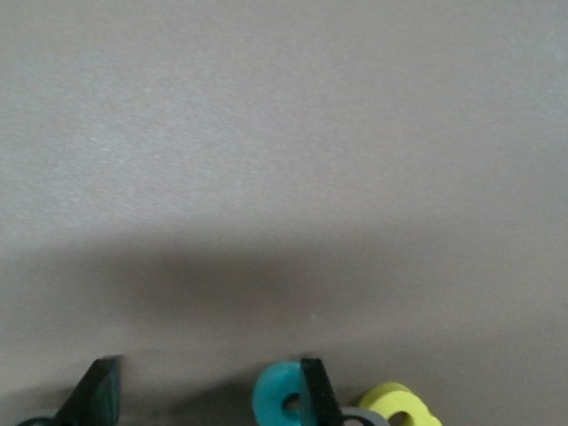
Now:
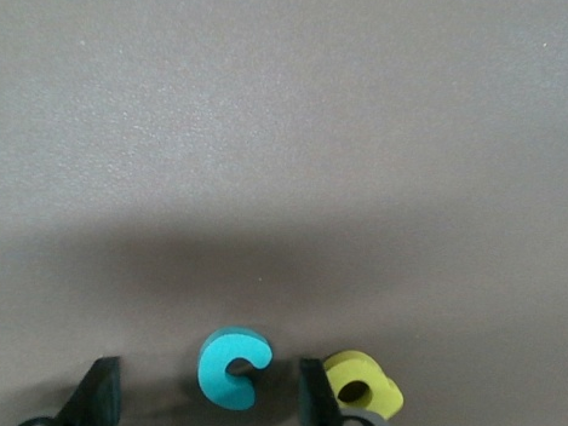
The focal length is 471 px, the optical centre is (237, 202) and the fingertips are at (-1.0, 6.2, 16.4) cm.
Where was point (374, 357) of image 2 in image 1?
[412, 388]
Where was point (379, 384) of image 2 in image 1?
[420, 413]
